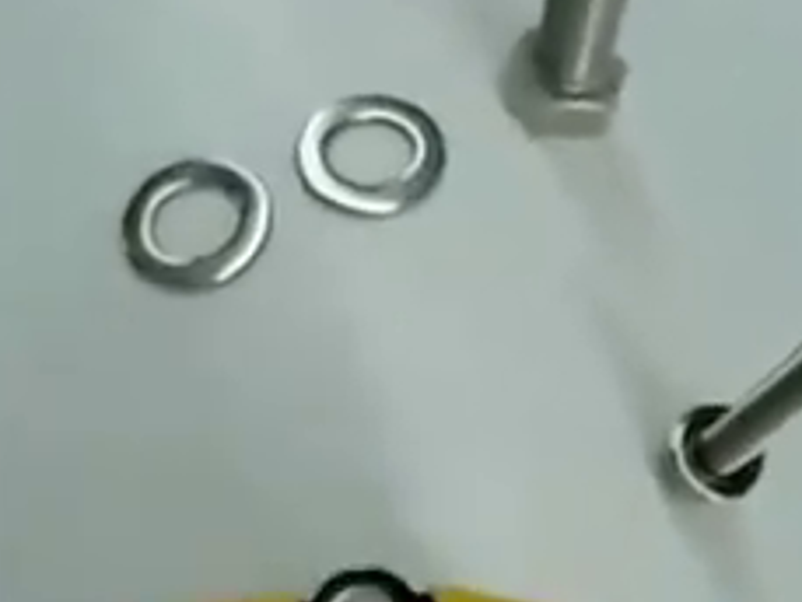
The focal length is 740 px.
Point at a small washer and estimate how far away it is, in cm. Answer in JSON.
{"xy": [383, 201], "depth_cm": 17.2}
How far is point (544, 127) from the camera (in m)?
0.18
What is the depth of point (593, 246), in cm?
16.4
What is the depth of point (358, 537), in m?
0.13
